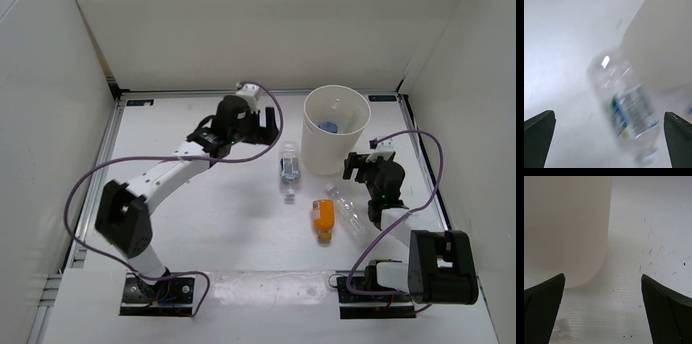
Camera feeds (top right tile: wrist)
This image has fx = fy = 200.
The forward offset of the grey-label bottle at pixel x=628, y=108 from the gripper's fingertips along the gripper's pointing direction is 9.5 cm.
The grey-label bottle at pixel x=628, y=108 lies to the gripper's right.
